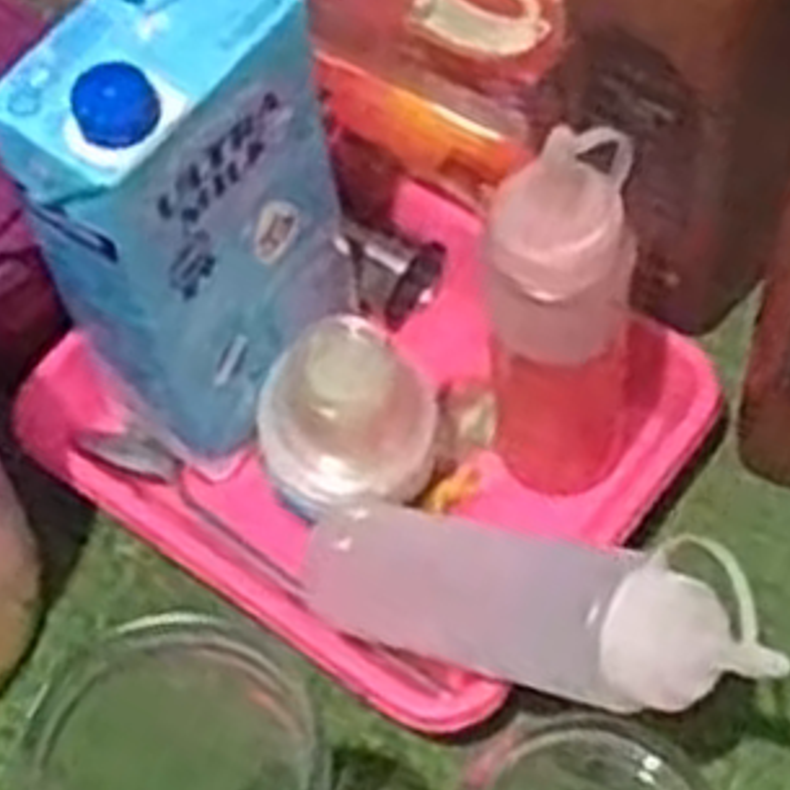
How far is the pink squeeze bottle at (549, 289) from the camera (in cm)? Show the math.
Edges: (558, 126), (558, 494)
Physical span ≈ 12.6 cm
Span in the image = 494 - 126 = 368 px
Focal length ≈ 1810 px
Depth = focal length · physical span / span in the image = 1810 · 12.6 / 368 = 62.0 cm
